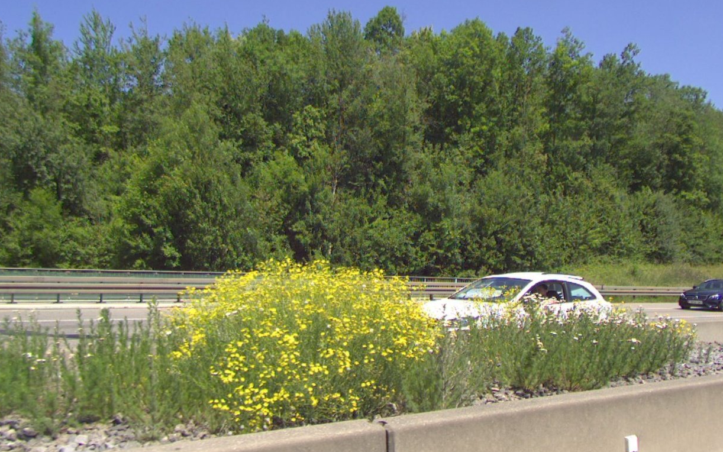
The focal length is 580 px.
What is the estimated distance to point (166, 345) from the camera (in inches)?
128

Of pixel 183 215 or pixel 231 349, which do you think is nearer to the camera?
pixel 231 349

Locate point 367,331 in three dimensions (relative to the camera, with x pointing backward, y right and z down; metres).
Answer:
(-3.13, 0.03, 0.55)

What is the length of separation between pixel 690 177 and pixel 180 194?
5248 cm

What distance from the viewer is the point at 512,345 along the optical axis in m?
4.29

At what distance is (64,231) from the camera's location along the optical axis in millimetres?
31919

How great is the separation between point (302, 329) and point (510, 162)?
44743mm

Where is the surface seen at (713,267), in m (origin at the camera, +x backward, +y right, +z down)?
(-53.75, 30.89, 3.66)

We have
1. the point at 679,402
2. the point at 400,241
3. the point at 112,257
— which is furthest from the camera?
the point at 400,241

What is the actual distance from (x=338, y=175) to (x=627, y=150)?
34340 millimetres

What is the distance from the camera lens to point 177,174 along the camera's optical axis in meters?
28.2

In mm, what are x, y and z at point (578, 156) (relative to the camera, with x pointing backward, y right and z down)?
(-51235, 18120, -5513)

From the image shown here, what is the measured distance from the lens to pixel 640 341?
4.91m

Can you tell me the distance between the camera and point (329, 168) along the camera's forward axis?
40.7 metres

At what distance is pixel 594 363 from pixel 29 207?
3262 centimetres

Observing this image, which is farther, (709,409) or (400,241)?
(400,241)

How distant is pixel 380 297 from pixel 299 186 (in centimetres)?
3568

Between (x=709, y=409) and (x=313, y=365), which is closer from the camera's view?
(x=313, y=365)

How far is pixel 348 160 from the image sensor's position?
45954mm

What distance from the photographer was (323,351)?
11.0 ft

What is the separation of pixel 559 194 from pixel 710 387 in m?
41.9

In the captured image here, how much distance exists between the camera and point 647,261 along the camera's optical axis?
48943mm

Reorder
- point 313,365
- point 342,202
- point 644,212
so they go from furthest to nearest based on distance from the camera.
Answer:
point 644,212 > point 342,202 > point 313,365
